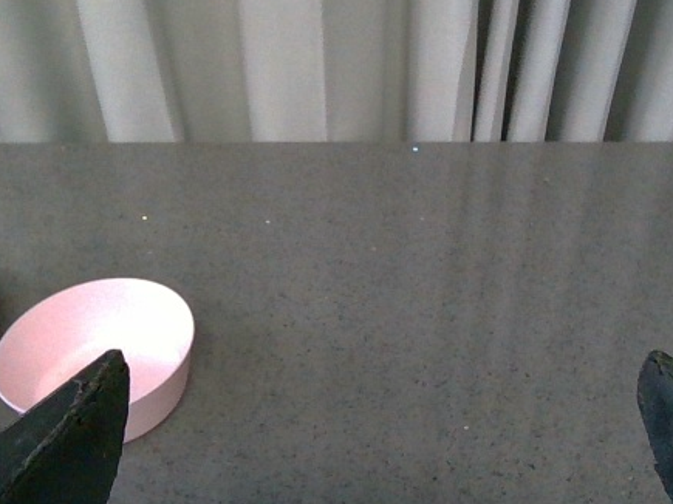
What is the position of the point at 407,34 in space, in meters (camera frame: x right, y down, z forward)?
(0.078, -0.237, 0.663)

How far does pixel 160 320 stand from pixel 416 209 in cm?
28.2

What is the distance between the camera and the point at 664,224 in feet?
1.90

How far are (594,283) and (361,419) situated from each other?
0.24 m

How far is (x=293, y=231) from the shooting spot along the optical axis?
1.885ft

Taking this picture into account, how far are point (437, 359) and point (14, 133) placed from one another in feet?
1.94

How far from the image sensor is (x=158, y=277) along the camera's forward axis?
0.52 meters

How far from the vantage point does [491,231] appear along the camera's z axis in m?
0.57

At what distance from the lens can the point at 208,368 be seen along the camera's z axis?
0.43m

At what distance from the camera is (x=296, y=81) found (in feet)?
2.24

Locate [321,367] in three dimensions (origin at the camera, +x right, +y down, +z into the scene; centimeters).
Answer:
(-1.1, 8.0, 43.1)

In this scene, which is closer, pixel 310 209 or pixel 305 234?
pixel 305 234

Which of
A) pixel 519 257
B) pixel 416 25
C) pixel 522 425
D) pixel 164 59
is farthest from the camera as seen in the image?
pixel 164 59

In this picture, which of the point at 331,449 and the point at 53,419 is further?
the point at 331,449

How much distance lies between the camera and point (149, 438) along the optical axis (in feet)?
1.25

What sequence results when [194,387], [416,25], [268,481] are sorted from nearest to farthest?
[268,481] < [194,387] < [416,25]

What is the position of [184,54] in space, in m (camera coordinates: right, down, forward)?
(-0.175, -0.228, 0.700)

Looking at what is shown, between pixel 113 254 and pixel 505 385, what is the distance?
0.35m

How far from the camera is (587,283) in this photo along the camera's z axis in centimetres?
50.6

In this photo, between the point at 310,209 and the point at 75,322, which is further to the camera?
the point at 310,209

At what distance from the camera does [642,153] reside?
713 millimetres

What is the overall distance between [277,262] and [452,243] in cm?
15.7

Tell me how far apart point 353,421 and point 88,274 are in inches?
10.66
